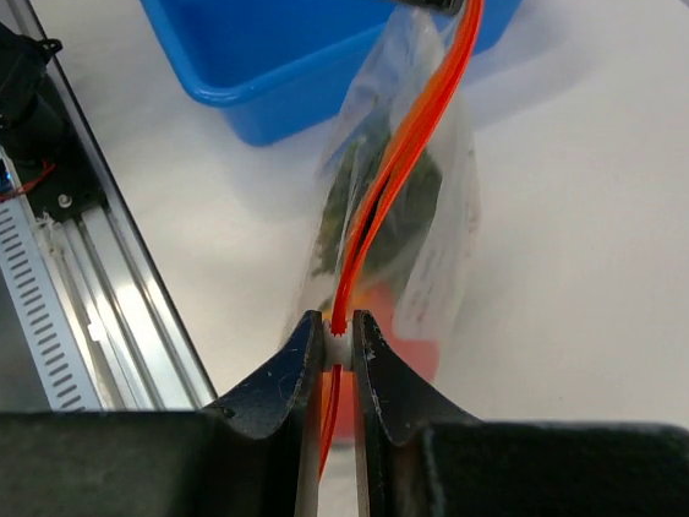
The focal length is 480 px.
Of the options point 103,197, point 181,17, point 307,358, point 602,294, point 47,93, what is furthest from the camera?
point 181,17

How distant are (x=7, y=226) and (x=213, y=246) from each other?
216 millimetres

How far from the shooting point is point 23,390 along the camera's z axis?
435 millimetres

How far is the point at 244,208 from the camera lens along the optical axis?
49.6 cm

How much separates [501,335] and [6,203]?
0.519 meters

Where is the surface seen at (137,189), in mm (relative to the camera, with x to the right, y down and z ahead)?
(-218, -73, 506)

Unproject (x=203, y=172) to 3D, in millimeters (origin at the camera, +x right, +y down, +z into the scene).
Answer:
(-150, -92, 512)

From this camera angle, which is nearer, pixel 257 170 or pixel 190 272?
pixel 190 272

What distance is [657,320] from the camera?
448 millimetres

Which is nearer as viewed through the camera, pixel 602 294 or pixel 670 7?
pixel 602 294

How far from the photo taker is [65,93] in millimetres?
550

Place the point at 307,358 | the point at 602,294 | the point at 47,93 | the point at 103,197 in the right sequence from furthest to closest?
the point at 47,93 > the point at 103,197 > the point at 602,294 > the point at 307,358

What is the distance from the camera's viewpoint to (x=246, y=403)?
7.9 centimetres

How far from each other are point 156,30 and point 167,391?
12.72 inches

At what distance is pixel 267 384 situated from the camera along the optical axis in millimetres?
89

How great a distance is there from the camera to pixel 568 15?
58.2cm

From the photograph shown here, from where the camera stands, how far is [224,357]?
1.455ft

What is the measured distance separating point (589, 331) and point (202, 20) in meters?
0.560

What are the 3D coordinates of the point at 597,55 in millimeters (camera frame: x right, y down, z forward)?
(302, -241, 559)

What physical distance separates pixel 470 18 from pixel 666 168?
461mm

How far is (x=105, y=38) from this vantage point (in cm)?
58.0

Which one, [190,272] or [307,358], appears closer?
[307,358]

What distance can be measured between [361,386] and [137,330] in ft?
1.354
